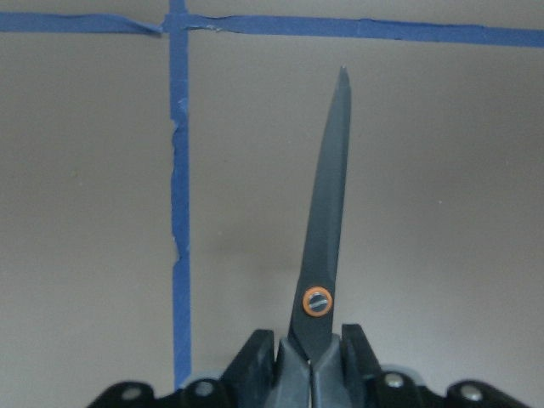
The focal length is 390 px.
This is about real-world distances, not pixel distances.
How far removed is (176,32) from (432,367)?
0.244 meters

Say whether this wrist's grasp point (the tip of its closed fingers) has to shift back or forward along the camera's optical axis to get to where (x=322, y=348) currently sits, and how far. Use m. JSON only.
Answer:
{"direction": "back", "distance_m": 0.023}

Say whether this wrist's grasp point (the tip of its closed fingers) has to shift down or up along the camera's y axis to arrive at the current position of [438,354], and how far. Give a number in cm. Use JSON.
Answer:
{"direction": "down", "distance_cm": 3.2}

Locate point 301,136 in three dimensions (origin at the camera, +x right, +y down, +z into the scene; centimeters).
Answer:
(1.6, -3.9, 22.2)

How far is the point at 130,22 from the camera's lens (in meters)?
0.210

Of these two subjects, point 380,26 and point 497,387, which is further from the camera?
point 497,387

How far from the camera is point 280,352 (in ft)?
0.460

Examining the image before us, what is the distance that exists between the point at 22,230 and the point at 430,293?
23.5cm

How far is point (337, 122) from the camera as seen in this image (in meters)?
0.193

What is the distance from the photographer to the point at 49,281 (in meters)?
0.218

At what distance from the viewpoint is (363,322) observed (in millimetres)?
233

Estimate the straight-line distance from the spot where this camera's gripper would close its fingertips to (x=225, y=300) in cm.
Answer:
7.7

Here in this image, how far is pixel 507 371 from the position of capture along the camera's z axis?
244 mm

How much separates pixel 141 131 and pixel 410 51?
157 mm

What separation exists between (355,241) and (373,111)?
0.075 metres

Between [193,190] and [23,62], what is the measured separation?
11.1 cm

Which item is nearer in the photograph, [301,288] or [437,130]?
[301,288]

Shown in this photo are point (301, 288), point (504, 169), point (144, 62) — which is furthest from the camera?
point (504, 169)

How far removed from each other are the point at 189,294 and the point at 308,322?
10.6 centimetres

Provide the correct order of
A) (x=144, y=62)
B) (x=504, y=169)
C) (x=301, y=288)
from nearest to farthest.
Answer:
(x=301, y=288), (x=144, y=62), (x=504, y=169)

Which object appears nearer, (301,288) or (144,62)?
(301,288)

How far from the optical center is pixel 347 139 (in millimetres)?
167

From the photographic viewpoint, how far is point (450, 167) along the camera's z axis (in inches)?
9.04

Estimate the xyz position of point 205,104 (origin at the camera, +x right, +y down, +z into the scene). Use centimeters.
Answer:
(-3.7, -5.5, 21.7)

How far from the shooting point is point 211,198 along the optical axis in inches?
8.71

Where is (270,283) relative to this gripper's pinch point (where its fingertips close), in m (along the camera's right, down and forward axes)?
(-0.014, -0.013, 0.067)

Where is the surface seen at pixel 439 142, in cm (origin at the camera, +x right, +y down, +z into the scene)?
(9.6, -3.7, 22.8)
